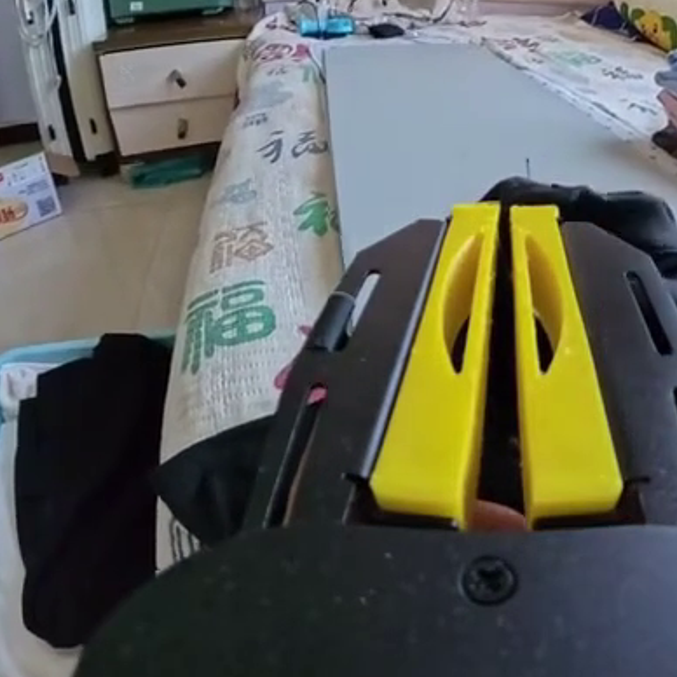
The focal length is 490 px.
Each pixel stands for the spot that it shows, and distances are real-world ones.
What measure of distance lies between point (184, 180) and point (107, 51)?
0.566 meters

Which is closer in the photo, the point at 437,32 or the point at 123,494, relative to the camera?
the point at 123,494

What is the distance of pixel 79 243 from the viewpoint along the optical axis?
1.609 metres

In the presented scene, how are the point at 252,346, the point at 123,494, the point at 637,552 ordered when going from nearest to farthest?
1. the point at 637,552
2. the point at 252,346
3. the point at 123,494

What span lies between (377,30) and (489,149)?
1052 millimetres

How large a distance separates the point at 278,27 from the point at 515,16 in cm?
105.8

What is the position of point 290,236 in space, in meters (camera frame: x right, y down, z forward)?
(-0.061, -0.122, 0.607)

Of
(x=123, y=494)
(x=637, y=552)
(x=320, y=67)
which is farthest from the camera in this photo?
(x=320, y=67)

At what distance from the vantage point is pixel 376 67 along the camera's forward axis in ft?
3.713

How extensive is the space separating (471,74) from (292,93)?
454 millimetres

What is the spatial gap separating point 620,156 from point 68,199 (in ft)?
6.405

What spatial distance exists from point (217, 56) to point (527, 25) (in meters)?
1.244

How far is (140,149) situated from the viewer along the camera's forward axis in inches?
70.03

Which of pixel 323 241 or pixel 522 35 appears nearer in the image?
pixel 323 241

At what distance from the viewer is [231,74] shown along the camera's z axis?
159.7 centimetres

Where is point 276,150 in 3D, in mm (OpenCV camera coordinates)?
(-116, -307, 802)

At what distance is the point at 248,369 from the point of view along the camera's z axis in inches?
17.65

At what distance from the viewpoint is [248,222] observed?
646 millimetres

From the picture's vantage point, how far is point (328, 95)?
0.977m

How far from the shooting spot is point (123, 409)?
66.5 cm

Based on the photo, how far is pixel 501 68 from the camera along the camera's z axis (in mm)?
1078

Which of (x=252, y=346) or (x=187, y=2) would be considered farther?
(x=187, y=2)

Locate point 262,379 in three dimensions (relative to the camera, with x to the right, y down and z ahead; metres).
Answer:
(-0.066, 0.036, 0.436)
